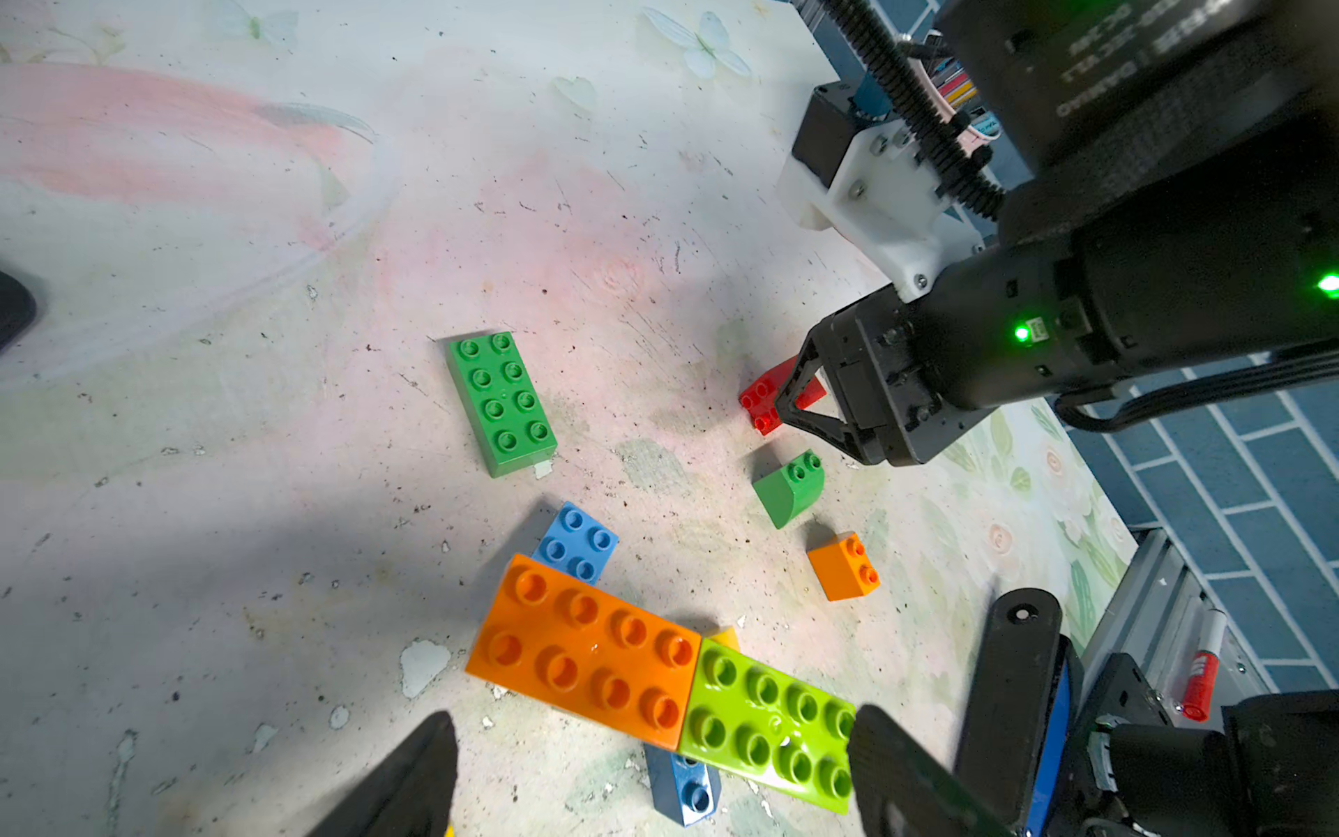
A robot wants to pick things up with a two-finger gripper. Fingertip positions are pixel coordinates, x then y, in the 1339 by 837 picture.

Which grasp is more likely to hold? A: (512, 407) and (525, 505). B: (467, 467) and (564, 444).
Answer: B

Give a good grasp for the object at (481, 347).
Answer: [[446, 423], [547, 394]]

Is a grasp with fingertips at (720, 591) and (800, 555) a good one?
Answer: No

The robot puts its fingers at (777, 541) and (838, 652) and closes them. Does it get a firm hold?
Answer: No

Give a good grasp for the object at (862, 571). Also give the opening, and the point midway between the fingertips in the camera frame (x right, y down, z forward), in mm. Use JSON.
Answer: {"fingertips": [[829, 617], [845, 530]], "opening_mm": 56, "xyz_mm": [115, 72, 295]}

